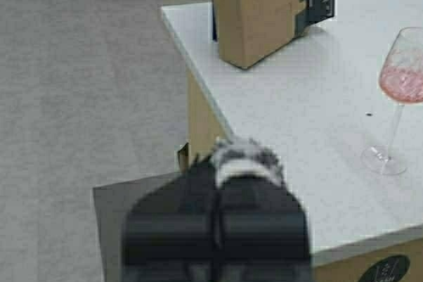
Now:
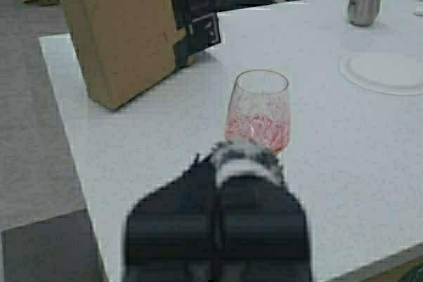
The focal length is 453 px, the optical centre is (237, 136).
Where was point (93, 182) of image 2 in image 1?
[240, 125]
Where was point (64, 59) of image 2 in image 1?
[189, 25]
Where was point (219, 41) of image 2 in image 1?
[332, 16]
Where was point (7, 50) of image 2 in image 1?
[88, 27]
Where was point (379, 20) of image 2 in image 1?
out of view
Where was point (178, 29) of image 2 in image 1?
[301, 1]
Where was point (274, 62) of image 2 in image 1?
[381, 38]
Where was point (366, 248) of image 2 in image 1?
out of view
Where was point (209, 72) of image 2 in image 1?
[323, 43]
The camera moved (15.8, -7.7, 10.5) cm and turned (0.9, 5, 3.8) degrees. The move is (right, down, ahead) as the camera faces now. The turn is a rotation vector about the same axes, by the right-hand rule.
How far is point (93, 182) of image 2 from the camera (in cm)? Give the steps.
Match in image 1: (240, 125)
Lens distortion: small
Without the rotation = (240, 125) rotated by (-0.9, -5, -3.8) degrees = (200, 133)
Shift in x = 200 - 93 = 107 px
Pixels from centre = 200 - 237 = -37 px
Depth = (focal length · move right - pixels from centre · move ahead) / shift = (453 · 15.8 - (-37) · 10.5) / 107 = (7157.4 - (-388.5)) / 107 = 7545.9 / 107 = 70.5 cm
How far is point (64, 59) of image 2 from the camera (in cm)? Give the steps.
Match in image 1: (189, 25)
Lens distortion: small
Without the rotation = (189, 25) rotated by (-0.9, -5, -3.8) degrees = (142, 36)
Shift in x = 142 - 64 = 78 px
Pixels from centre = 142 - 237 = -95 px
Depth = (focal length · move right - pixels from centre · move ahead) / shift = (453 · 15.8 - (-95) · 10.5) / 78 = (7157.4 - (-997.5)) / 78 = 8154.9 / 78 = 104.5 cm
